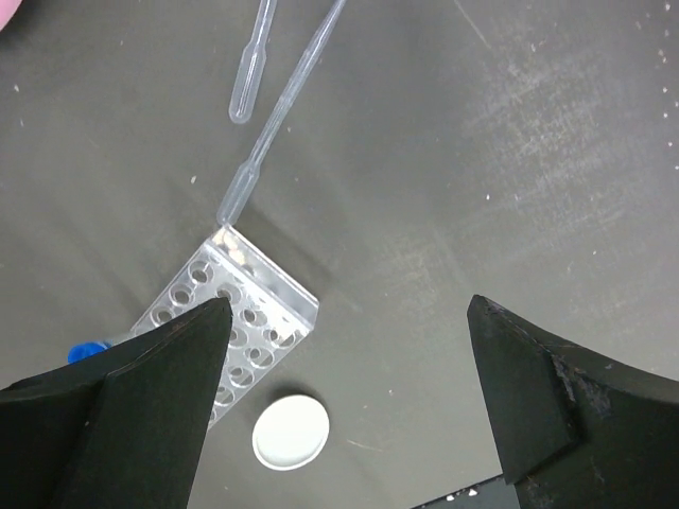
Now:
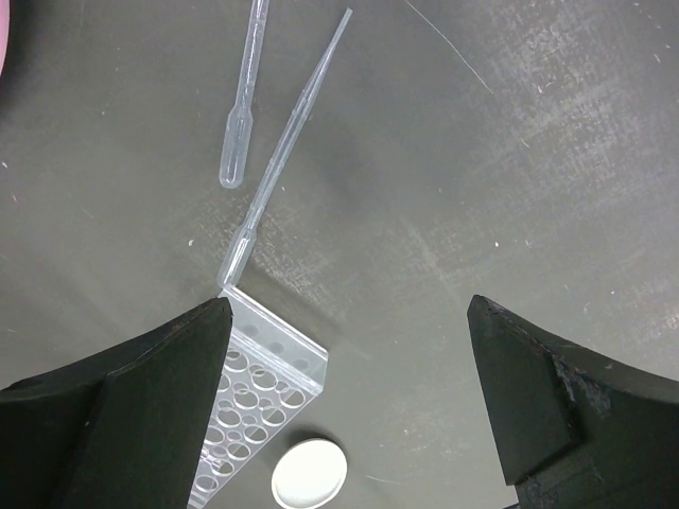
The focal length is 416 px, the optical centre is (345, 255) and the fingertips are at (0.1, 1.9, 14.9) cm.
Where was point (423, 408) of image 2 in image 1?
[409, 367]
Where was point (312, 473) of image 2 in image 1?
[293, 430]
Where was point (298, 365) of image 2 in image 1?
[289, 309]
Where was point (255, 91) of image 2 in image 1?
[271, 30]
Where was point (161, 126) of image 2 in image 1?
[177, 59]
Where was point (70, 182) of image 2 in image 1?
[80, 111]
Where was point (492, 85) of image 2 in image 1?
[491, 41]
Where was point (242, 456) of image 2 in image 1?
[225, 402]
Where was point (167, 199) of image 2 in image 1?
[174, 133]
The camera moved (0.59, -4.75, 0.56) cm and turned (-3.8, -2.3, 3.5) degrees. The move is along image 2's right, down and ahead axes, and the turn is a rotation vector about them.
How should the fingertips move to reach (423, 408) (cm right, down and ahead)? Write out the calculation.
Same point in image 1: (409, 367)
Lens distortion: small
With the camera's turn undone = (409, 367) rotated by (3.8, 2.3, -3.5) degrees = (431, 334)
Parallax in y = 334 - 408 = -74 px
Pixels from centre = 334 - 255 = 79 px
Depth = (focal length * move down - pixels from centre * move ahead) / parallax = (416 * (-4.75) - 79 * 0.56) / (-74) = (-1976 - 44.24) / (-74) = -2020.24 / (-74) = 27.3 cm
Right of the camera ≈ 5.2 cm
Down from the camera ≈ 10.2 cm
From the fingertips = (right, down, depth) - fingertips = (5.2, 10.2, 27.3) - (0.1, 1.9, 14.9) = (5.1, 8.3, 12.4) cm
If I closed now, would that point be between the fingertips? no
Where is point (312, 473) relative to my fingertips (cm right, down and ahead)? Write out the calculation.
Same point in image 1: (293, 430)
Lens distortion: small
With the camera's turn undone = (293, 430) rotated by (3.8, 2.3, -3.5) degrees = (321, 400)
Parallax in y = 400 - 473 = -73 px
Pixels from centre = 400 - 255 = 145 px
Depth = (focal length * move down - pixels from centre * move ahead) / parallax = (416 * (-4.75) - 145 * 0.56) / (-73) = (-1976 - 81.2) / (-73) = -2057.2 / (-73) = 28.2 cm
Right of the camera ≈ -2.2 cm
Down from the camera ≈ 15.0 cm
From the fingertips = (right, down, depth) - fingertips = (-2.2, 15.0, 28.2) - (0.1, 1.9, 14.9) = (-2.3, 13.1, 13.3) cm
If I closed now, would that point be between the fingertips? no
